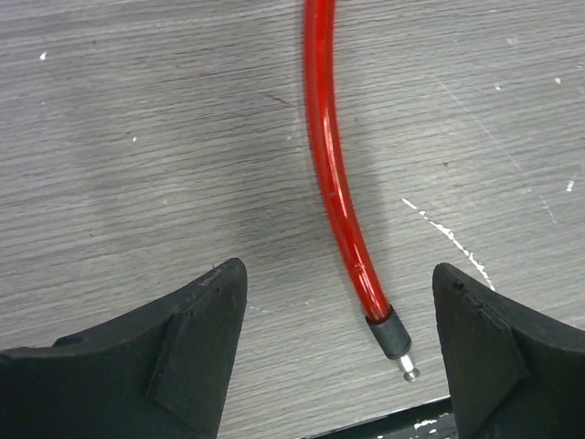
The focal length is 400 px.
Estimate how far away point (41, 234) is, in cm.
17.5
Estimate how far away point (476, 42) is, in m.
0.191
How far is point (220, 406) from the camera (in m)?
0.118
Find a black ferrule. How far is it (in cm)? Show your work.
Location: (388, 331)
Opposite edges: (378, 341), (403, 326)
Span in pixels = √((403 - 378)² + (341 - 326)²) = 29 px
True span ≈ 1.5 cm
Distance = focal length × true span / span in pixels = 400 × 1.5 / 29 = 20.7 cm
